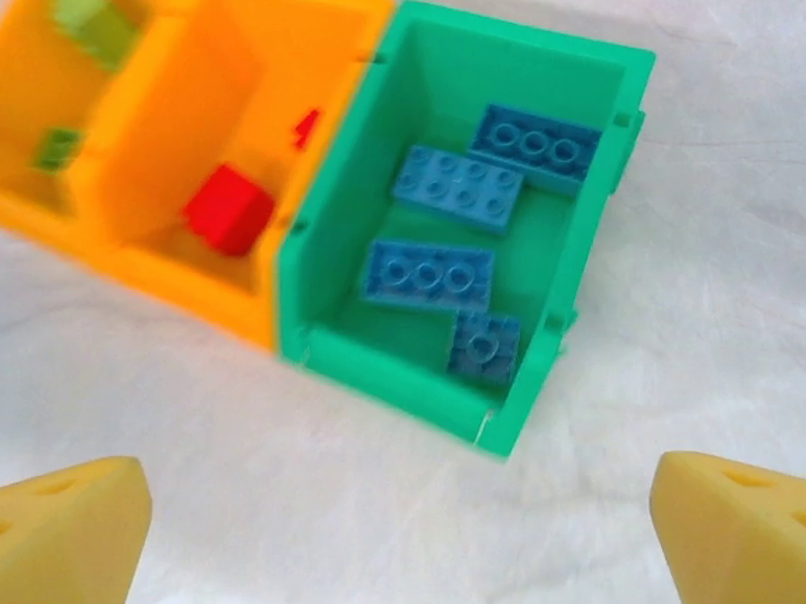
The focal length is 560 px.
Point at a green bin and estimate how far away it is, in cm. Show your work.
Location: (368, 365)
Endpoints: (376, 396), (542, 30)
Span in pixels = √((542 - 376)² + (396 - 30)²) = 402 px
Actual span ≈ 18.1 cm
Distance from the camera = focal length · actual span / span in pixels = 560 · 18.1 / 402 = 25.2 cm
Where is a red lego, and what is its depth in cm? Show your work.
Location: (227, 207)
Endpoints: (207, 243), (250, 180)
Span in pixels = √((250 - 207)² + (243 - 180)²) = 76 px
Actual span ≈ 4.2 cm
Distance from the camera = focal length · actual span / span in pixels = 560 · 4.2 / 76 = 30.9 cm
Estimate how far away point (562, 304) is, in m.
0.209
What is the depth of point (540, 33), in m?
0.244
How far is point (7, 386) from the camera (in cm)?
34.6
